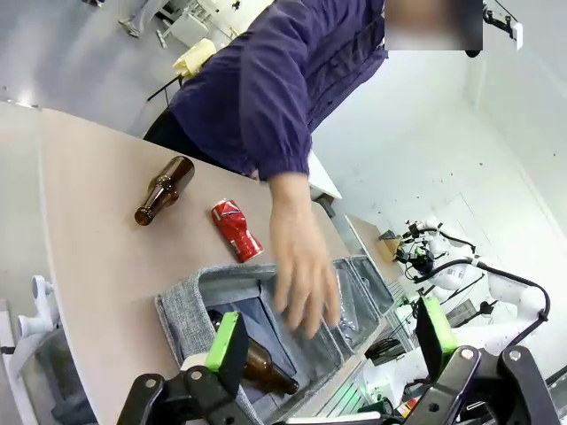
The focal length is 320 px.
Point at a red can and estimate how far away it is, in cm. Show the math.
Location: (236, 230)
Endpoints: (218, 202), (253, 257)
Size in the image = √((253 − 218)² + (257 − 202)²) = 65 px
True size ≈ 12.7 cm
Distance from the camera = focal length × true size / size in the image = 320 × 12.7 / 65 = 62.5 cm
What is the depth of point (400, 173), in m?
4.01
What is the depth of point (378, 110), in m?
3.50
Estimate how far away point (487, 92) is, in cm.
301.5
